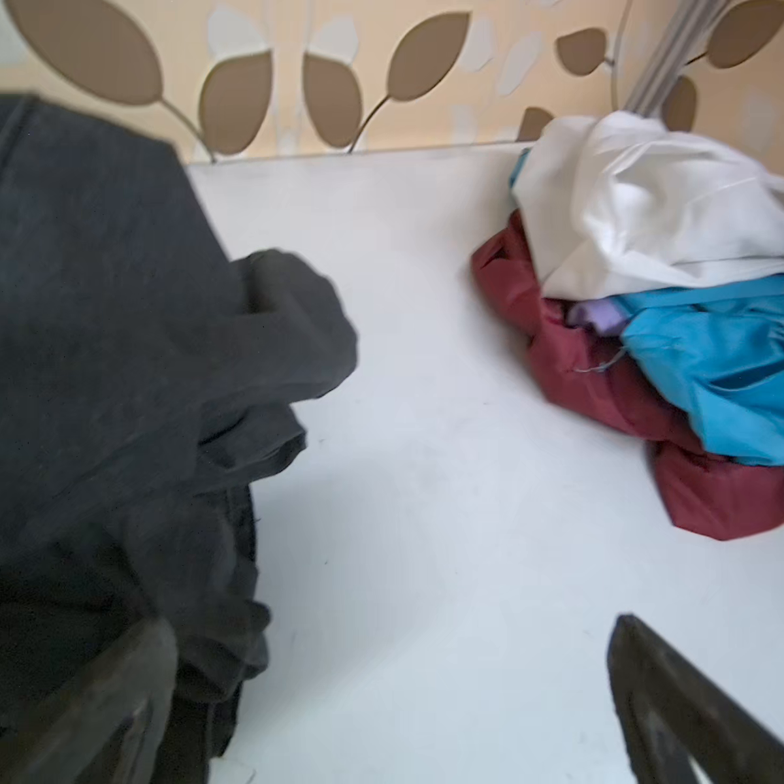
What's the left-right and up-down distance between where the gripper is pointing and the cloth seen at <649, 208>? -> 7.2 inches right, then 2.3 inches up
how much do we shift the wrist sideways to center the fingers on the maroon garment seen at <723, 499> -> 9.1 inches right
What's the along-axis gap between the gripper tips and the cloth seen at <649, 208>? -> 10.3 inches
What's the z-distance of the maroon garment from the camera? -> 11.8 inches
